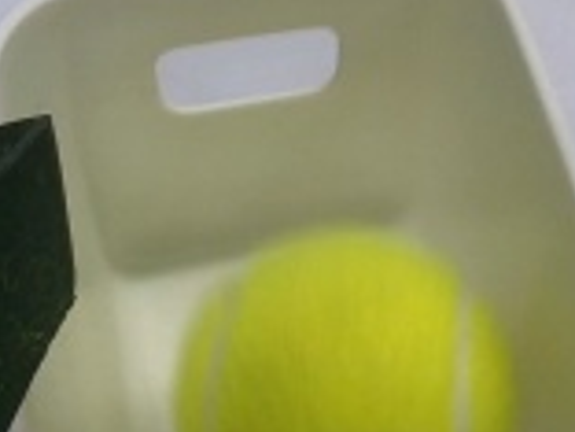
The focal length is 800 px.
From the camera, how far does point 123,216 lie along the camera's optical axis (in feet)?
0.697

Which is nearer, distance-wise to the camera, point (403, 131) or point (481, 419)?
point (481, 419)

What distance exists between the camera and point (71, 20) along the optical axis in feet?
0.541

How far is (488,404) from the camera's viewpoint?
0.155 meters

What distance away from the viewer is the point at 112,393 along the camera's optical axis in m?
0.203

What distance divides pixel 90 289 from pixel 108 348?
18 millimetres

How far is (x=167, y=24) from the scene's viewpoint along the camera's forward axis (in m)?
0.173

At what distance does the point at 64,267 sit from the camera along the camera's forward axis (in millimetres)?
102

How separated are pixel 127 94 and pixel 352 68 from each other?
0.170ft

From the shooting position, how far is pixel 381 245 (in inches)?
6.68

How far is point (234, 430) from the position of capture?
0.513 feet

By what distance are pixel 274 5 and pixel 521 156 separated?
0.202ft

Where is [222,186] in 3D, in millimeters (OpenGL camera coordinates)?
(-17, 8, -214)

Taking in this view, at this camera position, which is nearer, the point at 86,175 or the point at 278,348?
the point at 278,348

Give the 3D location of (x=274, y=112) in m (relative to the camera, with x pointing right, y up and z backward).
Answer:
(-0.003, 0.025, -0.199)

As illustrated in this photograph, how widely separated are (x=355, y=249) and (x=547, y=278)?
40mm

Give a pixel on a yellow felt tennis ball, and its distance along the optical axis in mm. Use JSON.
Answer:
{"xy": [348, 396], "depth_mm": 149}
